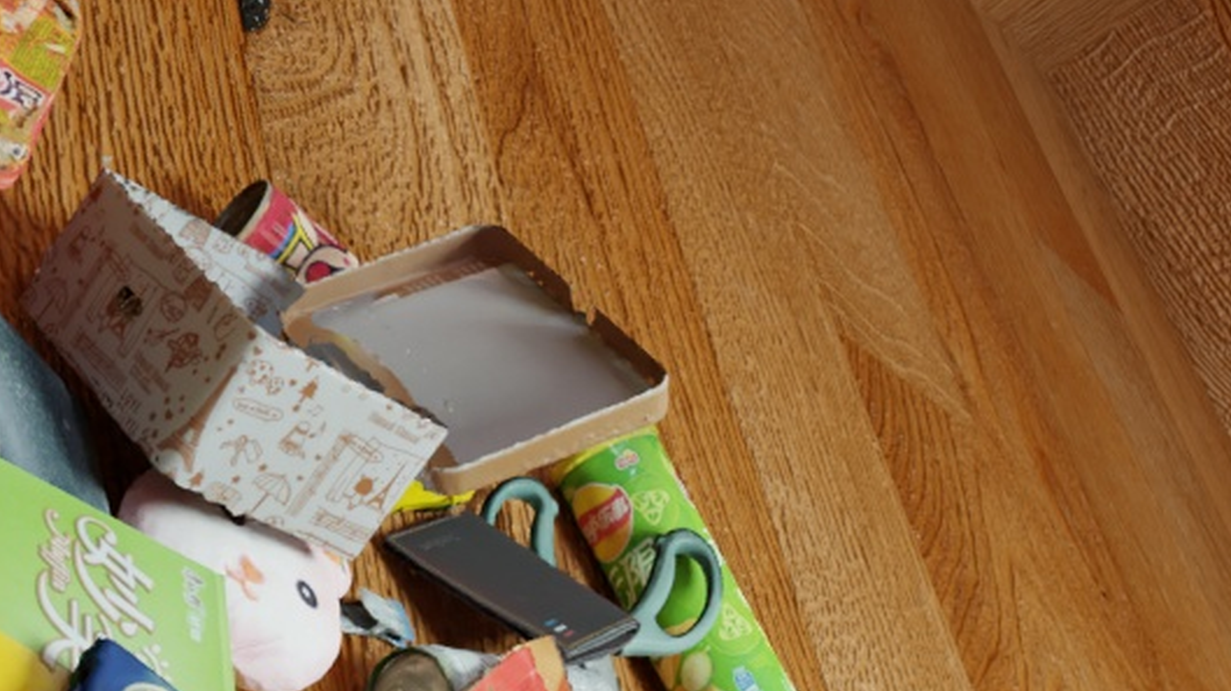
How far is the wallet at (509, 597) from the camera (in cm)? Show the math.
Edge pixels: (415, 524), (618, 650)
Actual size ≈ 12.8 cm
Apparent size = √((618 − 415)² + (650 − 524)²) = 239 px
Focal length ≈ 2140 px
Depth = focal length × actual size ÷ apparent size = 2140 × 12.8 ÷ 239 = 114.6 cm
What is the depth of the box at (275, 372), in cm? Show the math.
Edge pixels: (25, 306), (666, 396)
Actual size ≈ 30.5 cm
Apparent size = √((666 − 25)² + (396 − 306)²) = 647 px
Depth = focal length × actual size ÷ apparent size = 2140 × 30.5 ÷ 647 = 100.9 cm
